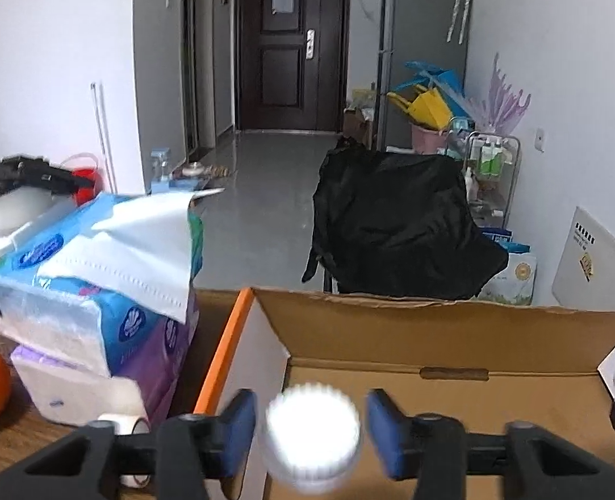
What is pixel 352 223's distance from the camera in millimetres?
1315

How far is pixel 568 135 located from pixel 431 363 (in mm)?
1371

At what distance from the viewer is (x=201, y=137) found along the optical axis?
12.038 feet

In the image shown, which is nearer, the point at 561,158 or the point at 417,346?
the point at 417,346

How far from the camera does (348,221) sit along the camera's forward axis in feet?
4.302

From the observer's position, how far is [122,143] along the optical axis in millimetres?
2394

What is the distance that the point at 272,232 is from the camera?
2.324 meters

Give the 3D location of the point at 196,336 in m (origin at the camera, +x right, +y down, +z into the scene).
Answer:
(-0.096, 0.073, 0.353)

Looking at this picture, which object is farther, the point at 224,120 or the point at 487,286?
the point at 224,120

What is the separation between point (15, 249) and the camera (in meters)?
0.249

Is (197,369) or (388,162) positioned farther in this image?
(388,162)

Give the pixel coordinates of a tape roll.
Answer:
(128, 427)

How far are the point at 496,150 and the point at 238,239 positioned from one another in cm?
135.5

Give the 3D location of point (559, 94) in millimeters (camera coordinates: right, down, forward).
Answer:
(938, -613, 1328)

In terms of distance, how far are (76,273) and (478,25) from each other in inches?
105.74

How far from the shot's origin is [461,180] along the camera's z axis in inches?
51.84

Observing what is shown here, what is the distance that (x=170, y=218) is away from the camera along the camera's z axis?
255mm

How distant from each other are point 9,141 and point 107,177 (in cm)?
85.8
